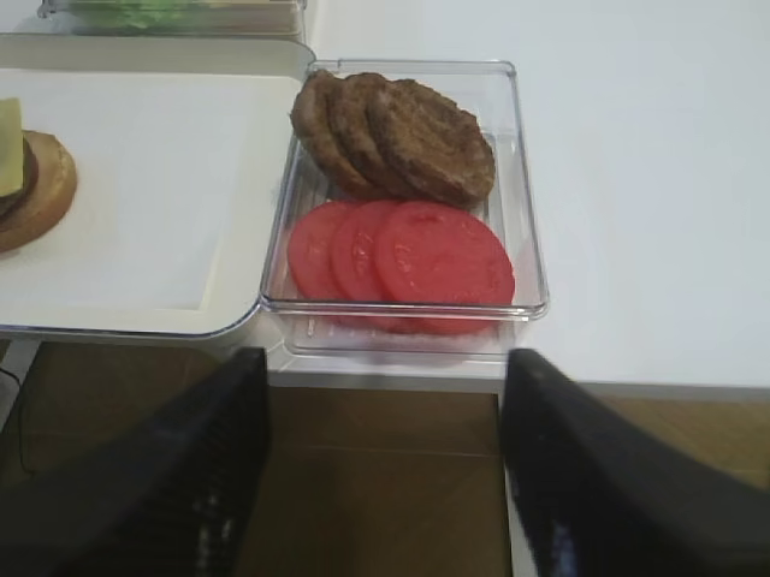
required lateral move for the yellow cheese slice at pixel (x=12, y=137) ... left
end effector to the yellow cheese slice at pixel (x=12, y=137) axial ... 23.9 centimetres
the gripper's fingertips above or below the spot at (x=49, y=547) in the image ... above
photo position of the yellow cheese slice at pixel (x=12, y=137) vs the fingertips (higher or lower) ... higher
